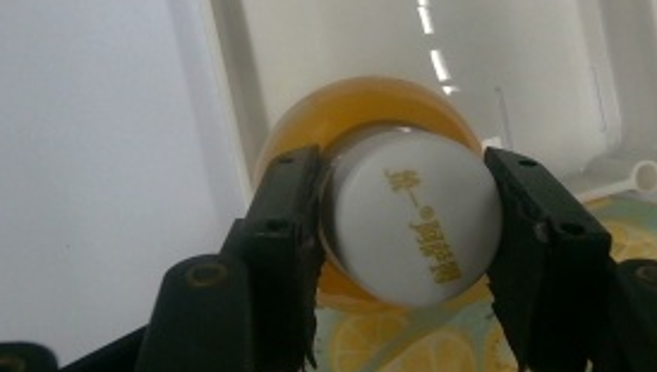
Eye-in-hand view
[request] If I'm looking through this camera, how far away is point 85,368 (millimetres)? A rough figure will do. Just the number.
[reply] 66
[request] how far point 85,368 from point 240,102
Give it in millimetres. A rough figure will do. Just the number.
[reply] 192
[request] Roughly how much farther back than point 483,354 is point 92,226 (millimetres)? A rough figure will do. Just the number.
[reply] 43
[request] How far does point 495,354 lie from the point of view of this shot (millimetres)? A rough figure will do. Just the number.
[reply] 215
